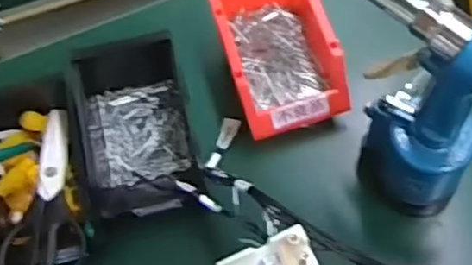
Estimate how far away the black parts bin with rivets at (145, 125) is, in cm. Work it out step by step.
Edges: (114, 41), (153, 213)
Real span ≈ 18.1 cm
Apparent span = sqrt((153 - 114)^2 + (213 - 41)^2) = 176 px
Focal length ≈ 640 px
Distance from the camera = focal length * real span / apparent span = 640 * 18.1 / 176 = 65.8 cm
